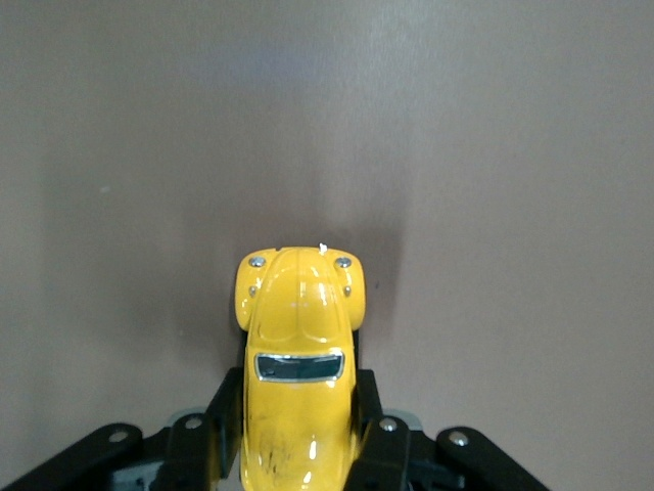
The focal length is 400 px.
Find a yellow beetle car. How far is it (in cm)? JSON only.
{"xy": [297, 358], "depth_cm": 12.4}
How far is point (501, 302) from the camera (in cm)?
16.7
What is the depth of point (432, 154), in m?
0.159
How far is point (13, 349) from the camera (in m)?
0.152
